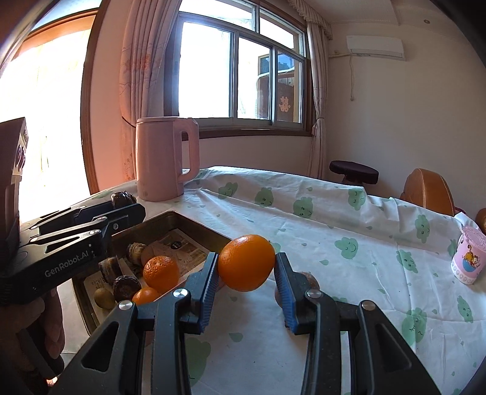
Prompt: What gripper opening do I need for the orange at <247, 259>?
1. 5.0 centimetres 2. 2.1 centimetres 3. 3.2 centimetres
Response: 3.

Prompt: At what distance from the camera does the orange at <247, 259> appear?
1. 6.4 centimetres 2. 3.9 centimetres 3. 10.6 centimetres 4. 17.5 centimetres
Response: 3.

